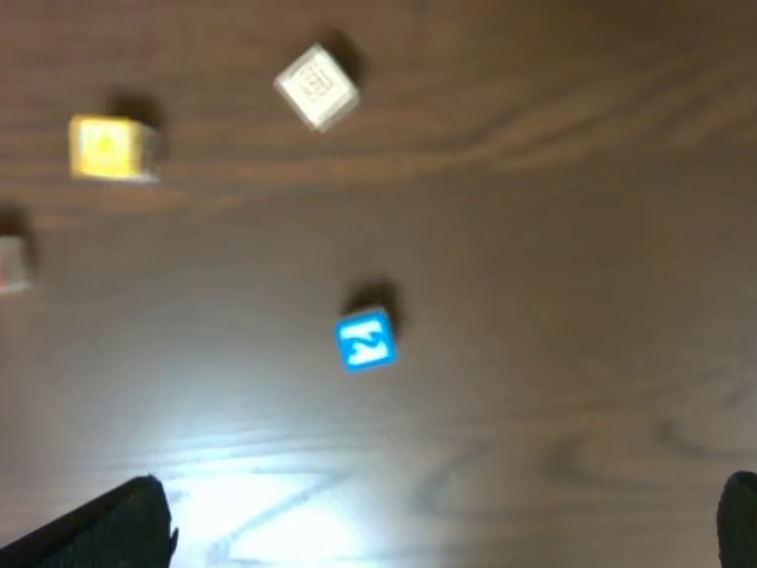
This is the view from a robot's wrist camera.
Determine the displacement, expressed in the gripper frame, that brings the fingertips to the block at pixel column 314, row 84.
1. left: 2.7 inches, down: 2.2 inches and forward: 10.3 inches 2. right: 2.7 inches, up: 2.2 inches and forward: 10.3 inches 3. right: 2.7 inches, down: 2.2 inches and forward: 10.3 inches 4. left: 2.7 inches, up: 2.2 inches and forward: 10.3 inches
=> 4.
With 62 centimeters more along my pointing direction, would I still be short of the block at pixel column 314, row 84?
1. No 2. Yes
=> 1.
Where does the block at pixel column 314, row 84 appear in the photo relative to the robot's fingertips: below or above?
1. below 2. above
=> 2.
